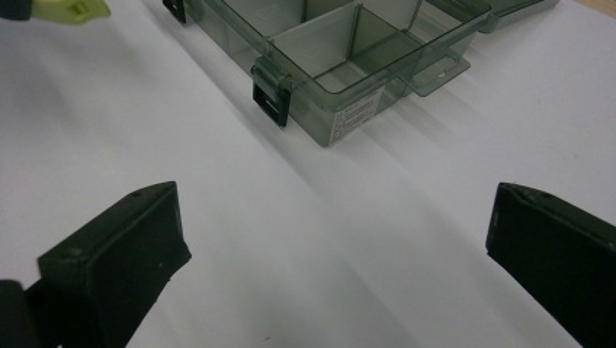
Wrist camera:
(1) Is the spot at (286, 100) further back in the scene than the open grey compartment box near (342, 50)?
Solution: no
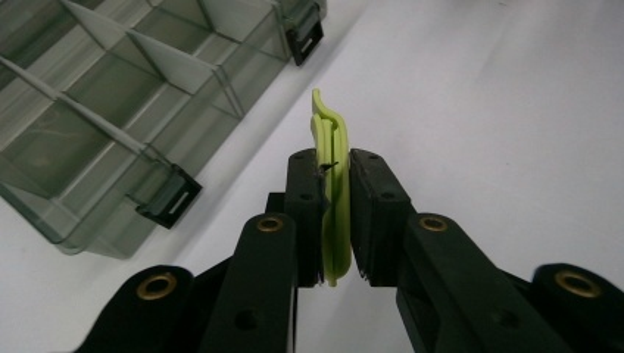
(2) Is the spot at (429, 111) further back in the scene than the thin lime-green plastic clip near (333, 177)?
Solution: yes
